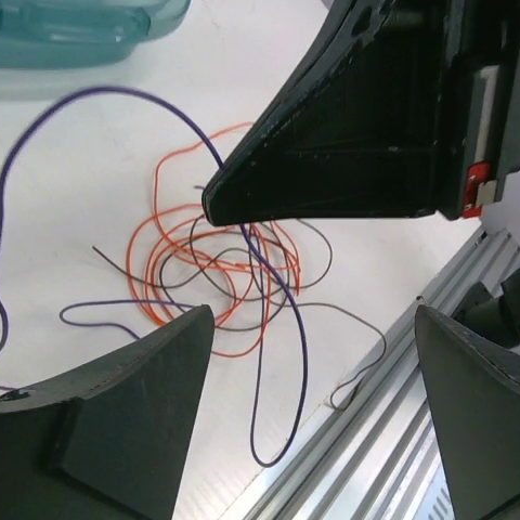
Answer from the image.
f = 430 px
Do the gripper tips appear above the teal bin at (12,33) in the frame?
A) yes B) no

B) no

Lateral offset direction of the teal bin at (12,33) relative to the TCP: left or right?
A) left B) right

A) left

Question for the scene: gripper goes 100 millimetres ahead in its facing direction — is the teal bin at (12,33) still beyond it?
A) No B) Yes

B) Yes

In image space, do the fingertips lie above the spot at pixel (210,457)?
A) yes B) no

A) yes

